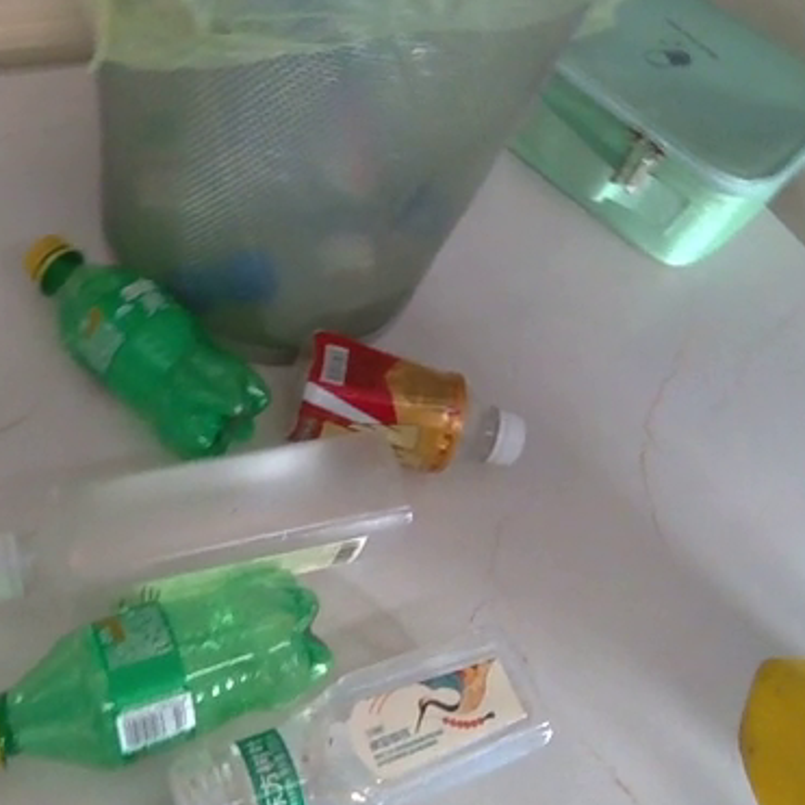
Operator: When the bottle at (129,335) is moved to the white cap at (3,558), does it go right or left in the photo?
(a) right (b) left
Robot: b
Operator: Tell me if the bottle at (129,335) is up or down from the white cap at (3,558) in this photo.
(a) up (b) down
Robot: a
